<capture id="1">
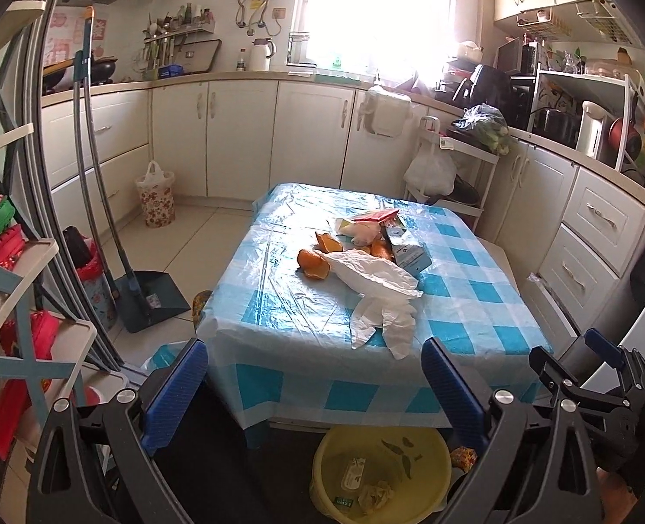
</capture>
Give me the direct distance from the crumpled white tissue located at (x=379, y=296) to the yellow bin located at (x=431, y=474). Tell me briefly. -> Around 33.1 cm, point to point.
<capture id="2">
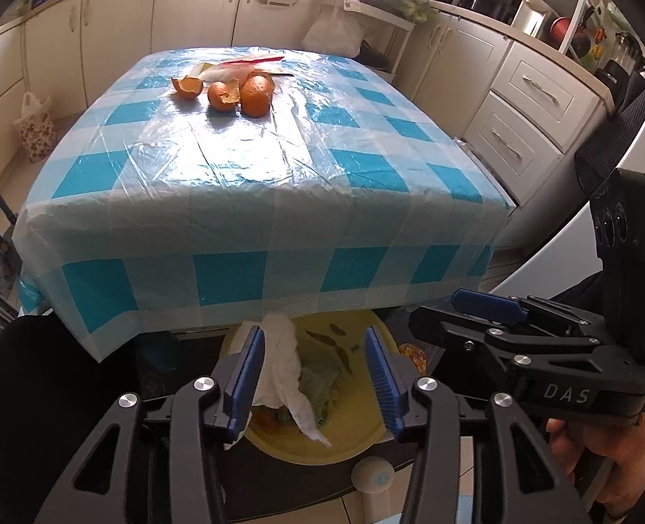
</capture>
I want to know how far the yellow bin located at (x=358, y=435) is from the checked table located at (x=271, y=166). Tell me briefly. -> ~29.5 cm
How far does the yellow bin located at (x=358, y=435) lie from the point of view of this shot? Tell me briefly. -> Roughly 26.4 cm.
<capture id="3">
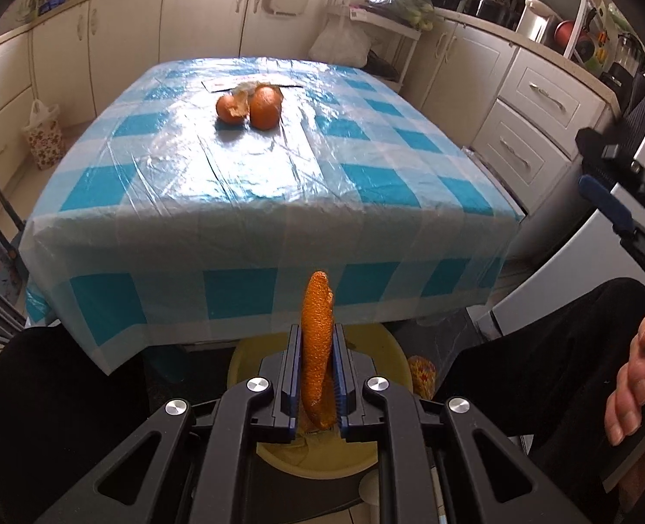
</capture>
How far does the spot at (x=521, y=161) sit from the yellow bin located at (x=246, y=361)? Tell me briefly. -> Roughly 83.9 cm in a straight line.
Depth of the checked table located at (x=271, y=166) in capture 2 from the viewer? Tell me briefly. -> I'd estimate 17.5 cm.
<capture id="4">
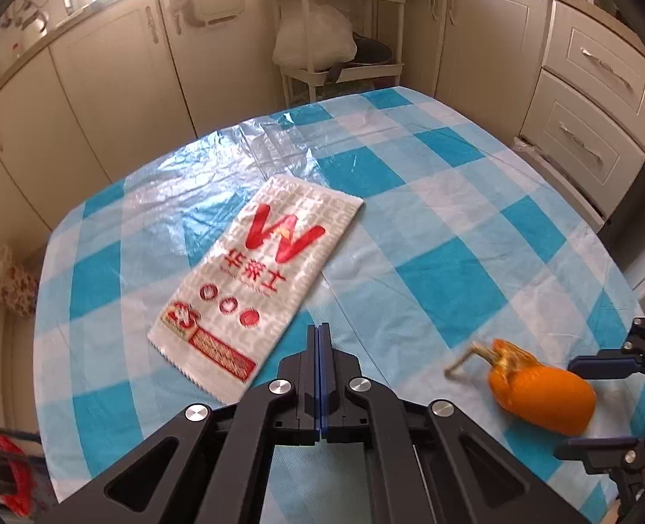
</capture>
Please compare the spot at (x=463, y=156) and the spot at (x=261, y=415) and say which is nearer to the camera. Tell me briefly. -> The spot at (x=261, y=415) is the nearer one.
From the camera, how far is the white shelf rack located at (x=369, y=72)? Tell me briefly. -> 59.9 cm from the camera.
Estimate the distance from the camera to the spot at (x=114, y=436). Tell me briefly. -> That's 8.7 cm.
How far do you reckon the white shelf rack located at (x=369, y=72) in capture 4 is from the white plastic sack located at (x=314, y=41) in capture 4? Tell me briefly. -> That's roughly 18.8 cm.
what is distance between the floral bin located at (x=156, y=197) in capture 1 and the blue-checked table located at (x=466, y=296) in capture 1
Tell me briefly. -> Close to 131.4 cm.
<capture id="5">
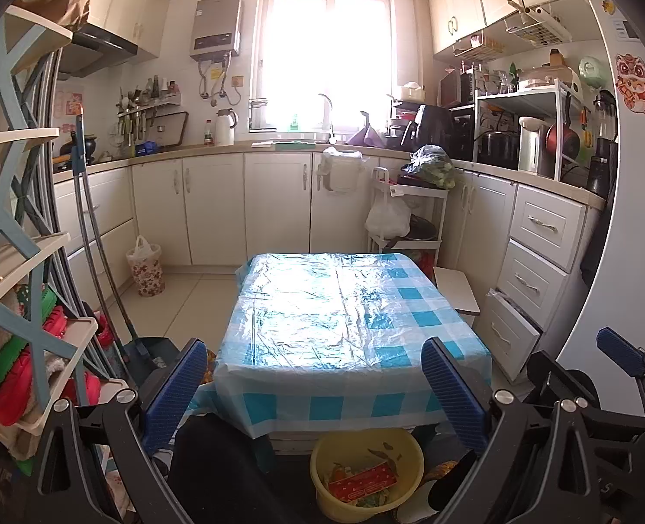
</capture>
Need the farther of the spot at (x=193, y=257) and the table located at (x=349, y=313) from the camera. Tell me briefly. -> The spot at (x=193, y=257) sits farther back.
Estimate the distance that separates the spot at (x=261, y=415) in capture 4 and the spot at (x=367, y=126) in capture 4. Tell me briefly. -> It comes to 24.3 cm.
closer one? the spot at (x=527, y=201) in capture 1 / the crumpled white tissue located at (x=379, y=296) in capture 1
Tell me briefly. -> the crumpled white tissue located at (x=379, y=296) in capture 1
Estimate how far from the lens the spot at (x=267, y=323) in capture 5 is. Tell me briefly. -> The spot at (x=267, y=323) in capture 5 sits about 49.2 cm away.
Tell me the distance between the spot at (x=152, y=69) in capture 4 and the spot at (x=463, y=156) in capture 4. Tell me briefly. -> Somewhere around 81.5 cm.
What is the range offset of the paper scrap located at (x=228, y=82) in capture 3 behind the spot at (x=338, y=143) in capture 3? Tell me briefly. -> Around 6.6 cm, I think.
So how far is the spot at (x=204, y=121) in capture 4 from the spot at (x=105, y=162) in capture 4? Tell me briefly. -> Best guess: 36.6 cm.
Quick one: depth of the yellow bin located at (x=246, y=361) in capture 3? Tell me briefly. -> I'd estimate 27.5 cm.
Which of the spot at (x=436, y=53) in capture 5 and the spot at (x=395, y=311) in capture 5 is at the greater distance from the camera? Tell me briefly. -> The spot at (x=436, y=53) in capture 5, I'd say.
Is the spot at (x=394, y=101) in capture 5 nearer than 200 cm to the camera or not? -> Yes.
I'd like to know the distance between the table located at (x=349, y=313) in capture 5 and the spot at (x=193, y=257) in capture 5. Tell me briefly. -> That's roughly 126.3 cm.
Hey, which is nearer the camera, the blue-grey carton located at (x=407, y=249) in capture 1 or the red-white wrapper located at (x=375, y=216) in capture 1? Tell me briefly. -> I'd say the blue-grey carton.
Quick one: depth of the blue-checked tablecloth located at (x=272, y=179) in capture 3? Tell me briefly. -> It's roughly 17.6 cm from the lens.
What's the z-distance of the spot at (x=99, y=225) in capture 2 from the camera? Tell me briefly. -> About 12.2 cm.
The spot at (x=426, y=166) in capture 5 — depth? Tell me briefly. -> It's about 110.5 cm away.
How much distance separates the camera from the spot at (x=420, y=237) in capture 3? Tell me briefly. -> 21.5 cm, roughly.
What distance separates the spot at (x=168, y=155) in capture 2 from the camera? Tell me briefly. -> I'd say 15.7 cm.
